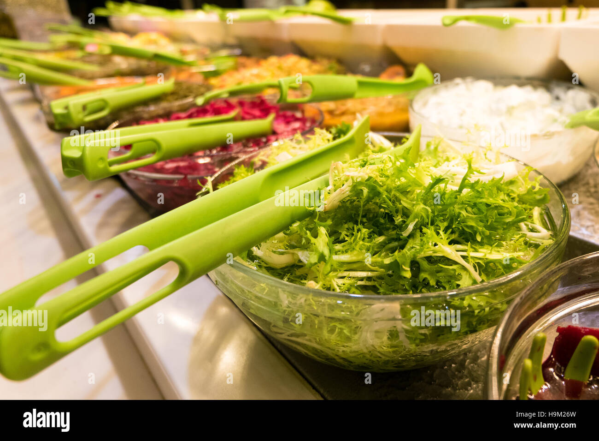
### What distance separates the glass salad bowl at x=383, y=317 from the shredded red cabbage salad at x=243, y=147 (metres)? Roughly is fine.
0.34

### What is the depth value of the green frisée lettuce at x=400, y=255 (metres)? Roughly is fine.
0.34

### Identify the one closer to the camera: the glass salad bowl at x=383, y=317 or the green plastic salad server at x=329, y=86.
glass salad bowl

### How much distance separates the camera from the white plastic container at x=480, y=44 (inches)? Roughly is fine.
27

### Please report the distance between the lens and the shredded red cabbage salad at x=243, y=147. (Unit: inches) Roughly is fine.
24

